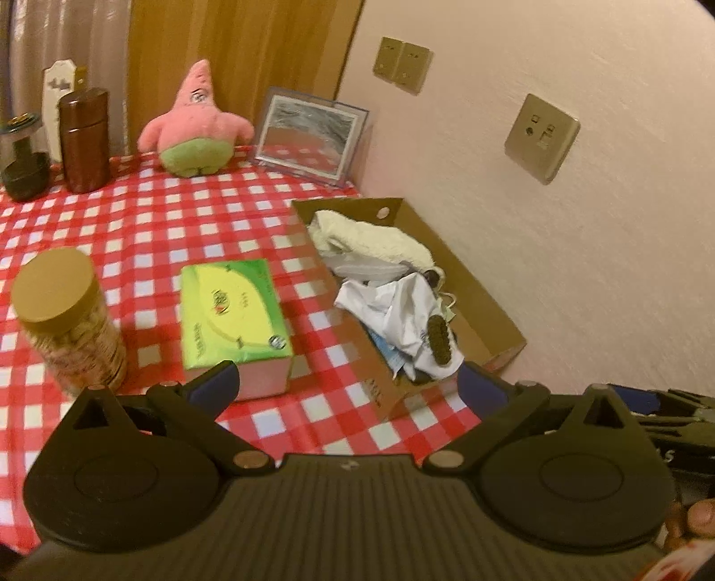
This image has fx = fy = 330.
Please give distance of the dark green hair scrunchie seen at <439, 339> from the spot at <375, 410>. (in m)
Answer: Somewhere around 0.105 m.
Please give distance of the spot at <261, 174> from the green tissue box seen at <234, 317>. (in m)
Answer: Somewhere around 0.455 m.
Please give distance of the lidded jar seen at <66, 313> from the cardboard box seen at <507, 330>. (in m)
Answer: Somewhere around 0.492 m.
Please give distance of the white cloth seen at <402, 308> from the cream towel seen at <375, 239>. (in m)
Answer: Somewhere around 0.134 m.
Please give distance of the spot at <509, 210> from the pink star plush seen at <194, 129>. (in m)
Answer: Somewhere around 0.542 m.
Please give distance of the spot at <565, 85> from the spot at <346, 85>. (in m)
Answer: Somewhere around 0.554 m.
